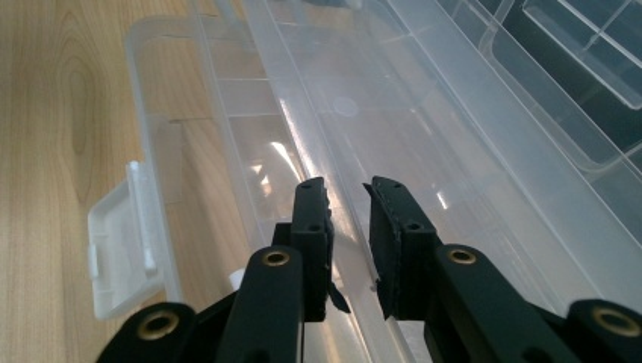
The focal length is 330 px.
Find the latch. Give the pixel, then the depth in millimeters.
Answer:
[126,244], 181 millimeters

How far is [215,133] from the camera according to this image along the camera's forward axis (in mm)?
327

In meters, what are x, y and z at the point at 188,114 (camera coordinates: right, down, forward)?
(-0.133, -0.068, 0.331)

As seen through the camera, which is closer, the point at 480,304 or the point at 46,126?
the point at 480,304

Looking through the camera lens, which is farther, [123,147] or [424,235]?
[123,147]

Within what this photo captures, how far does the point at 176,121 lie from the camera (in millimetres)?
321

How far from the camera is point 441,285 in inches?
2.60

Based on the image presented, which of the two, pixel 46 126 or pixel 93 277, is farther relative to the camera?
pixel 46 126

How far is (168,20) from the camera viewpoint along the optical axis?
250 millimetres

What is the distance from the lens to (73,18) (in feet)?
1.175

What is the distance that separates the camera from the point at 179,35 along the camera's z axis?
0.260 meters

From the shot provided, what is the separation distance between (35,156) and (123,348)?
0.950ft

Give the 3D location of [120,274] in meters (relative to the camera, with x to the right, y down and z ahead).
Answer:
(-0.108, 0.050, 0.177)

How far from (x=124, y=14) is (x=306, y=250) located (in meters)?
0.442

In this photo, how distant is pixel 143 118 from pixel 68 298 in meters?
0.130

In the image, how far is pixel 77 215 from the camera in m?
0.244

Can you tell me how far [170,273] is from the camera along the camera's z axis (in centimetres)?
14.9

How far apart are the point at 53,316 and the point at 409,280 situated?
235 mm
